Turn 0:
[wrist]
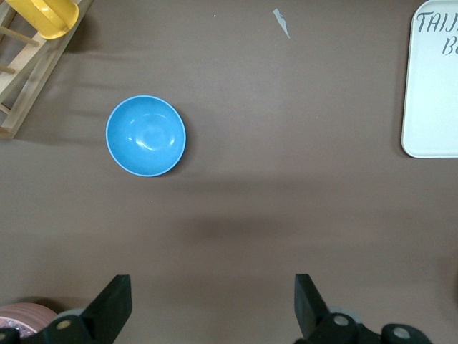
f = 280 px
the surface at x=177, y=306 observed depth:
56.6 cm
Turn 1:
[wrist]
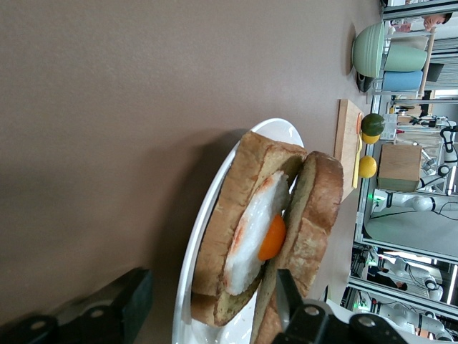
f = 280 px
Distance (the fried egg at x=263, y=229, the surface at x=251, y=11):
17.2 cm
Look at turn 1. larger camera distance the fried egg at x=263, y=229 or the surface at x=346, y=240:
the surface at x=346, y=240
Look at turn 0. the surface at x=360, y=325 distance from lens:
10.0 cm
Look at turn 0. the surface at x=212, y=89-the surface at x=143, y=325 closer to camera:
the surface at x=212, y=89
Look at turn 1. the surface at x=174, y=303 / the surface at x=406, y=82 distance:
101.4 cm
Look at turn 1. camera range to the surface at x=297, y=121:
35.5 cm
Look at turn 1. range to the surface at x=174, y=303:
18.1 cm
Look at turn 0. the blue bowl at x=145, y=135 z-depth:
50.1 cm
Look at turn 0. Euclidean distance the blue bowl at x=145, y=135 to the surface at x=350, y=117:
37.2 cm
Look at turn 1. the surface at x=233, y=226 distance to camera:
15.7 cm
